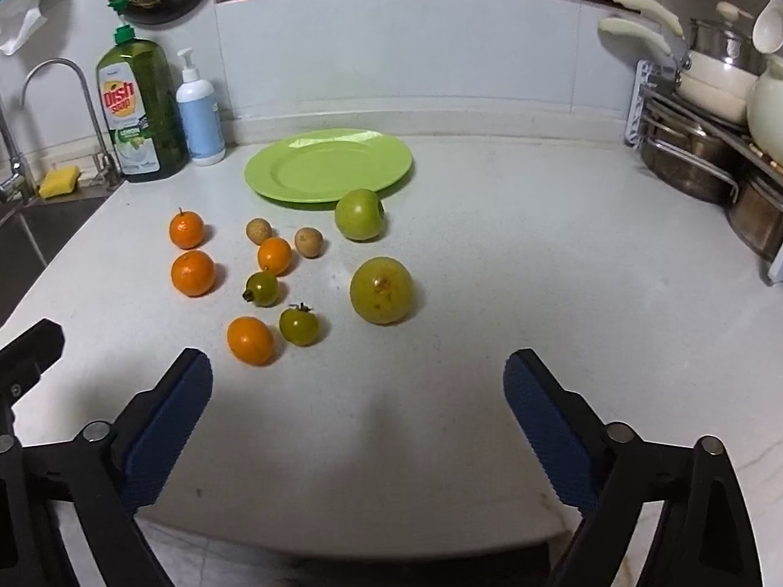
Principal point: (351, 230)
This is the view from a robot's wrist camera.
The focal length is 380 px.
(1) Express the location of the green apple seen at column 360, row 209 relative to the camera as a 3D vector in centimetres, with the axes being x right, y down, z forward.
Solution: (0.3, -2.8, 35.3)
